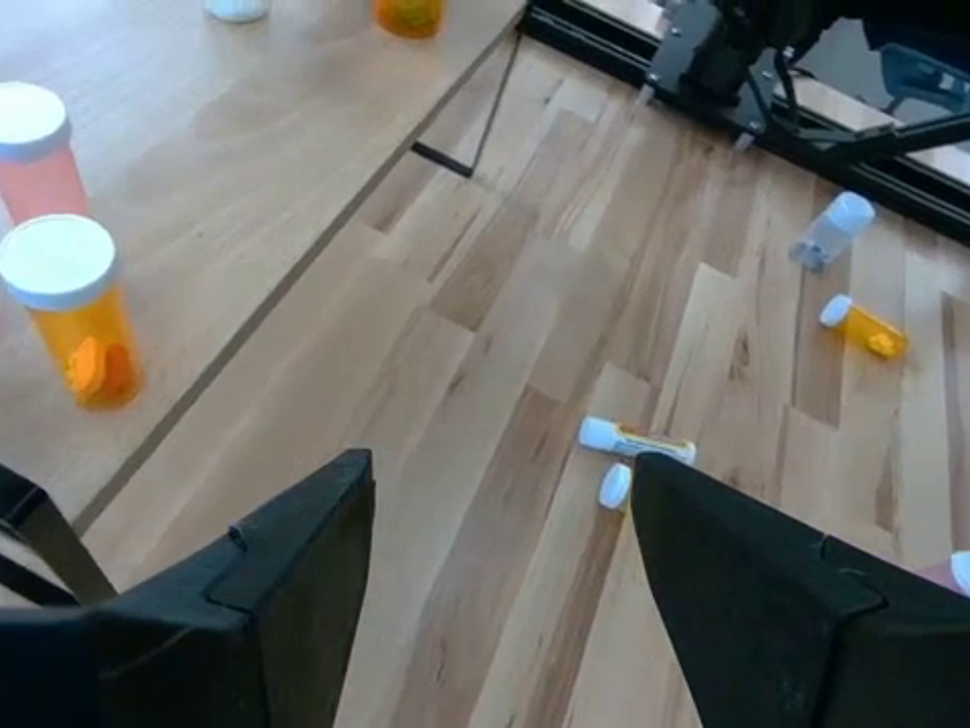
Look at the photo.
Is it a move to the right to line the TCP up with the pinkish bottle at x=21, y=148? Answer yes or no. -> No
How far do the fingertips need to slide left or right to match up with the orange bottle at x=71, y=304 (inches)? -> 4.1 left
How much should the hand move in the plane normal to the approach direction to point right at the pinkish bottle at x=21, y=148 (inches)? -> 5.2 left, 2.0 up
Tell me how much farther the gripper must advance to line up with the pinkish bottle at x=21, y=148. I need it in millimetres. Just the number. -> 92
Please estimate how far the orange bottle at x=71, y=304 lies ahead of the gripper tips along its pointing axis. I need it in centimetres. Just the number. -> 5.9
